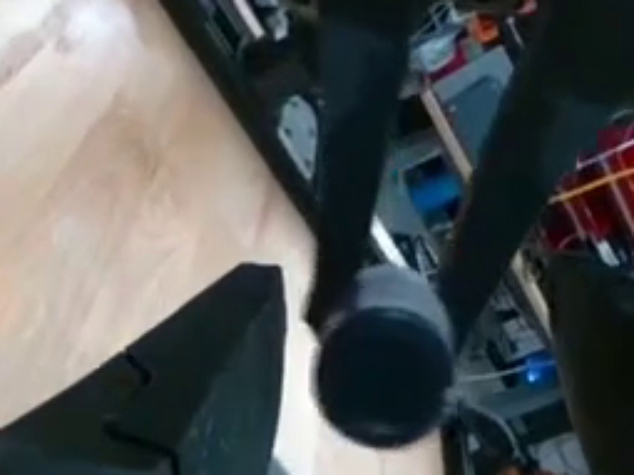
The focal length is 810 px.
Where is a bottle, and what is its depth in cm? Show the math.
Position in the image: (379, 361)
Opposite edges: (317, 356), (453, 356)
Apparent size = 453 − 317 = 136 px
Physical size ≈ 1.8 cm
Depth = focal length × physical size ÷ apparent size = 810 × 1.8 ÷ 136 = 10.7 cm
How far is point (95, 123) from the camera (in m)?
0.419
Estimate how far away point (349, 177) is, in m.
0.136
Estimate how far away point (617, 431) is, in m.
0.084
